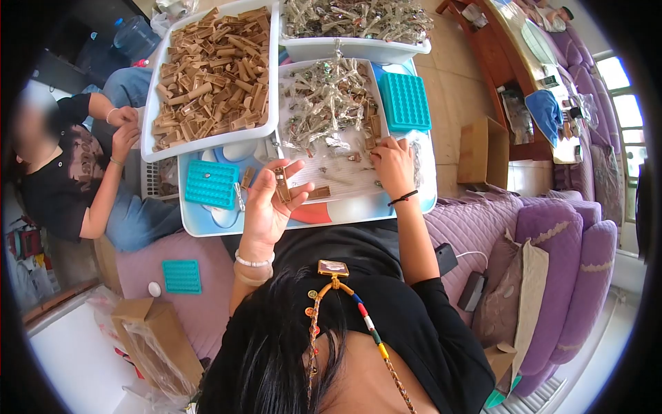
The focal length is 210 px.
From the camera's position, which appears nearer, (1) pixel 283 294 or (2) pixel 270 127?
(1) pixel 283 294

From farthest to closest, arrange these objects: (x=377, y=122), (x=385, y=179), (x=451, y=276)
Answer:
1. (x=451, y=276)
2. (x=377, y=122)
3. (x=385, y=179)

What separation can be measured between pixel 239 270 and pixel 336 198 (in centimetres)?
22.7

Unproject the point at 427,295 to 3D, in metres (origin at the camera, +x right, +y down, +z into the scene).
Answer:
(0.163, 0.142, 0.309)

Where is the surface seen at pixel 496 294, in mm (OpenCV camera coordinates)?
(548, 277, 496)

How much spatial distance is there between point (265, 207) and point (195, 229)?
26.4cm

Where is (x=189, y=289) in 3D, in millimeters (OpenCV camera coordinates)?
(-388, 216, 463)

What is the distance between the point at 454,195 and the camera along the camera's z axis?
1.02 meters

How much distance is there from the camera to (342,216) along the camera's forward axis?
43.3 cm

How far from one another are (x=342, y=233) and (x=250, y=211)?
0.729ft

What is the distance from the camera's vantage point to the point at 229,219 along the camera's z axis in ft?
1.35

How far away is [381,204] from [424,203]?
0.10m

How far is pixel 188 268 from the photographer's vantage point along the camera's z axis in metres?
0.47

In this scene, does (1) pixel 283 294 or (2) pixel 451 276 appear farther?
(2) pixel 451 276

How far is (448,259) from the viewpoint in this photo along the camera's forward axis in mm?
504

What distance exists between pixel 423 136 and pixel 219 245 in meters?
0.58

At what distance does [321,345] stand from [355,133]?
0.38m

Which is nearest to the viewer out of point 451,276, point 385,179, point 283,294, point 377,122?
point 283,294

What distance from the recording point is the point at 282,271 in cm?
28.0

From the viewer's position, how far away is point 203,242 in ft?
1.66

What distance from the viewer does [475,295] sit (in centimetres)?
52.1

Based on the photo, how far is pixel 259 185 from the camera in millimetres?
280
